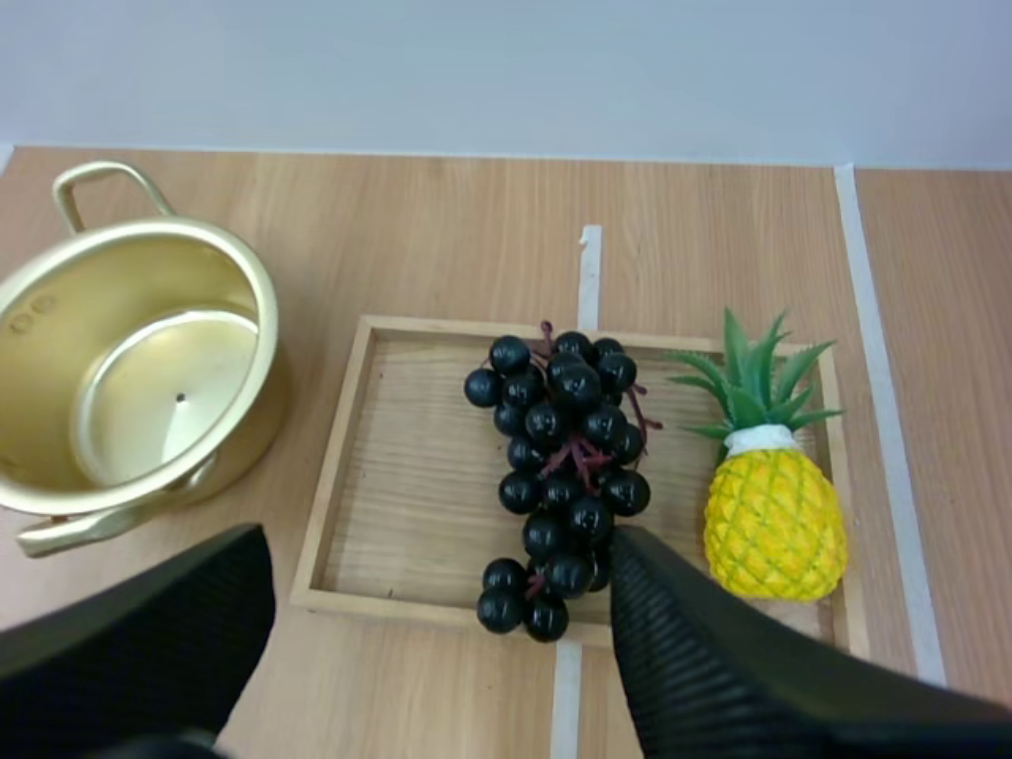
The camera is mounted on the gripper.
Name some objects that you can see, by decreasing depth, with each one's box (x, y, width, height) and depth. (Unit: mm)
gold metal pot: [0, 161, 288, 396], 369 mm
wooden tray: [293, 316, 575, 342], 319 mm
black grape bunch: [463, 321, 200, 321], 281 mm
yellow toy pineapple: [672, 310, 176, 291], 250 mm

